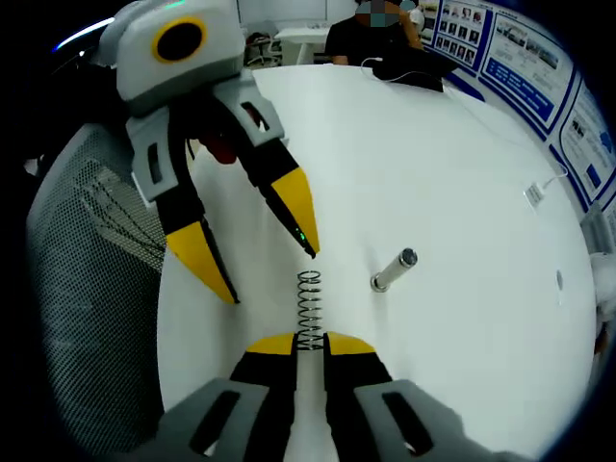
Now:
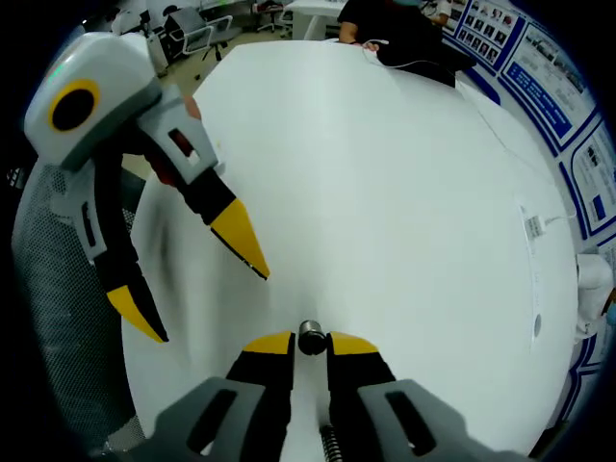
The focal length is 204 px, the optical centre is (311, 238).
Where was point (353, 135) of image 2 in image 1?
[370, 133]
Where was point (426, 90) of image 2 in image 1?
[418, 97]
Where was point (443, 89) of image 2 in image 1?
[432, 94]
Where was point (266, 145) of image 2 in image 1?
[301, 143]
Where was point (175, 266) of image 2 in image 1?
[226, 243]
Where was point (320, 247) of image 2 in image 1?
[367, 213]
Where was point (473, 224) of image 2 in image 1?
[480, 193]
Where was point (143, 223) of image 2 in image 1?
hidden
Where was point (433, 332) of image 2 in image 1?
[473, 279]
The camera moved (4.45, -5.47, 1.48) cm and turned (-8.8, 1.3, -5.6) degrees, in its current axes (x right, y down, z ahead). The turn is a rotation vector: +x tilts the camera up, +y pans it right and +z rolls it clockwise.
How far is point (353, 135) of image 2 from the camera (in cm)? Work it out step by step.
In image 1: (370, 133)
Lens distortion: too large to triangulate
Estimated depth ≈ 21.4 cm
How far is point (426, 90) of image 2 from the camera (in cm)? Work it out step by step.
In image 1: (418, 97)
Lens distortion: too large to triangulate
Estimated depth ≈ 28.3 cm
